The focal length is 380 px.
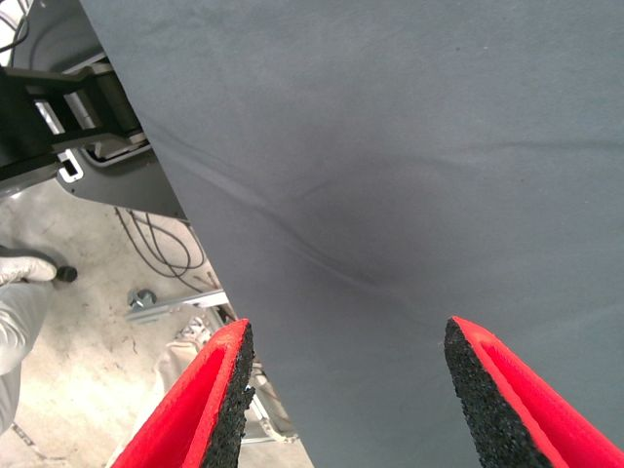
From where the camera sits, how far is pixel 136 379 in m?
1.73

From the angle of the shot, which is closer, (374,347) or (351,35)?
(351,35)

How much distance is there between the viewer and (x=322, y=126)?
8.71 inches

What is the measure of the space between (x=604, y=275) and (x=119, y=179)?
0.94 metres

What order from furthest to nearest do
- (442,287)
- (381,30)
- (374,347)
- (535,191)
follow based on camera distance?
(374,347) → (442,287) → (535,191) → (381,30)

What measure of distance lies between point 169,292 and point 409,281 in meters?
1.38

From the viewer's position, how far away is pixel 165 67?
0.717 feet

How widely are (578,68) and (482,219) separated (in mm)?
92

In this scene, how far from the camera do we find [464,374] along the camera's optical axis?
0.271 ft

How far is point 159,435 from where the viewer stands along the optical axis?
0.198 feet

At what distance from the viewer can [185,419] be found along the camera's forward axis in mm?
67

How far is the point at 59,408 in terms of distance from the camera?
1.91 metres

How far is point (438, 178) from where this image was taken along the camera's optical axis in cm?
22.5

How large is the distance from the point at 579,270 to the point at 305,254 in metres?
0.18

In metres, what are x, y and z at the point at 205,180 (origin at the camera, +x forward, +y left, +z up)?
(0.246, 0.071, 0.039)

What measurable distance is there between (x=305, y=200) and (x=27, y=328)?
1.29 meters

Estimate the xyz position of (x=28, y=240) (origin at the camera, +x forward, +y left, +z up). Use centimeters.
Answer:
(146.8, 112.5, 0.2)

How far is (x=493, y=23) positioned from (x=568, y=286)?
168 millimetres

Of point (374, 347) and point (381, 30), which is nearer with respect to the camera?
point (381, 30)

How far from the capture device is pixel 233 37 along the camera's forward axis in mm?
207

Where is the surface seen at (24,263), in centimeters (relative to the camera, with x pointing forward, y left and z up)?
(135.6, 105.4, -8.4)

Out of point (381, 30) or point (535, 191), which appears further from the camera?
point (535, 191)

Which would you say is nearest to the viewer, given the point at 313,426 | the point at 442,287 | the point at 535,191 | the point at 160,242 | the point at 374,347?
the point at 535,191
